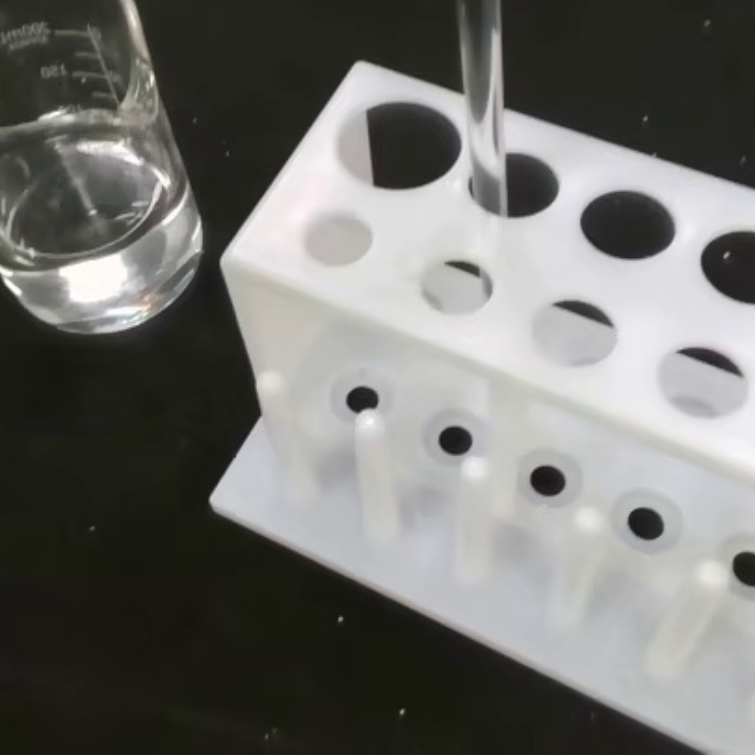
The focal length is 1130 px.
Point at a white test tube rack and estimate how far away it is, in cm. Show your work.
Position in the image: (534, 512)
Edge pixels: (533, 666), (695, 171)
Span in pixels = √((695 - 533)² + (666 - 171)²) = 521 px
True span ≈ 13.2 cm
Depth = focal length × true span / span in pixels = 1130 × 13.2 / 521 = 28.6 cm
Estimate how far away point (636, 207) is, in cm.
28.6
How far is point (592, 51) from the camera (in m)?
0.411
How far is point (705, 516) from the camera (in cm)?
30.7
